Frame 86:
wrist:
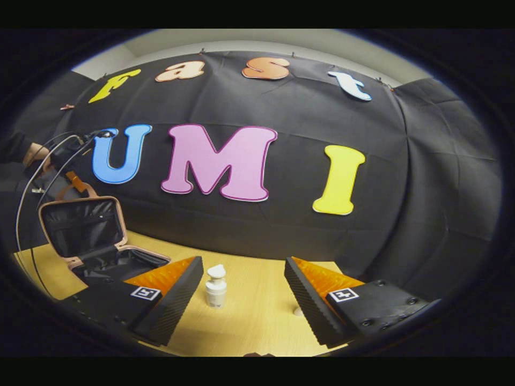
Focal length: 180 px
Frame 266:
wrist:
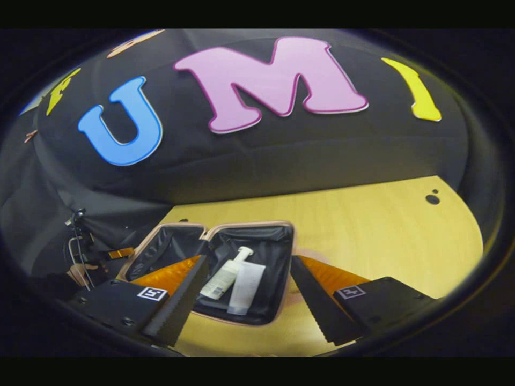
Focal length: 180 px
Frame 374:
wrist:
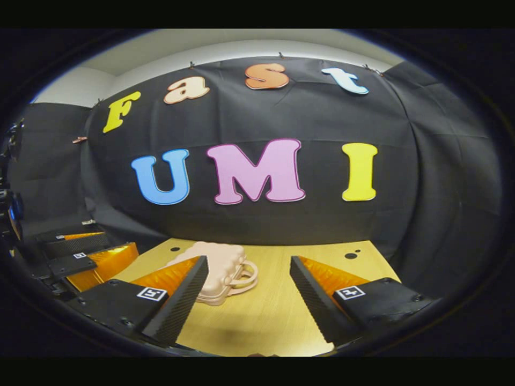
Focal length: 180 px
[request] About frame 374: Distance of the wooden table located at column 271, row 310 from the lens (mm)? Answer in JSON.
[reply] {"result_mm": 376}
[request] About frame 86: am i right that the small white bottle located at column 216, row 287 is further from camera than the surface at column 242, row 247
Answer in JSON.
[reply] {"result": false}
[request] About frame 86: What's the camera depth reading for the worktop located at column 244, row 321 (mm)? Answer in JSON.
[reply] {"result_mm": 285}
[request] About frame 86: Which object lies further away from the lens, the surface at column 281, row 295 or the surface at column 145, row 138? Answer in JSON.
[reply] {"result": "surface at column 145, row 138"}
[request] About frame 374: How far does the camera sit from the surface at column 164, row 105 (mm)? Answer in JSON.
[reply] {"result_mm": 653}
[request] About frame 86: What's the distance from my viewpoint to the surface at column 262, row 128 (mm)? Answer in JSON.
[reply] {"result_mm": 519}
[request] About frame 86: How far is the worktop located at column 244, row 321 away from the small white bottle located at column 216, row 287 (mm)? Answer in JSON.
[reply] {"result_mm": 129}
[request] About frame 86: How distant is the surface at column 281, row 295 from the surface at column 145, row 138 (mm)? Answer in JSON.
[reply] {"result_mm": 767}
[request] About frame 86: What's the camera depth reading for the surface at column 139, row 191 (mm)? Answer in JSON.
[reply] {"result_mm": 535}
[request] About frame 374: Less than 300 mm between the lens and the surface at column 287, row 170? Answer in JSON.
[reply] {"result": false}
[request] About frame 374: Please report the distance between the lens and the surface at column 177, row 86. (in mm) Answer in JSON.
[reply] {"result_mm": 630}
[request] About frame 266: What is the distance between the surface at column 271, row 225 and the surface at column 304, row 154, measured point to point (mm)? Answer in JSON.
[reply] {"result_mm": 213}
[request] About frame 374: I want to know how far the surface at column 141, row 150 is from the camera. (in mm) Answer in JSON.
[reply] {"result_mm": 660}
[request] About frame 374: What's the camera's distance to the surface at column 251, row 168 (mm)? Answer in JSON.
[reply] {"result_mm": 668}
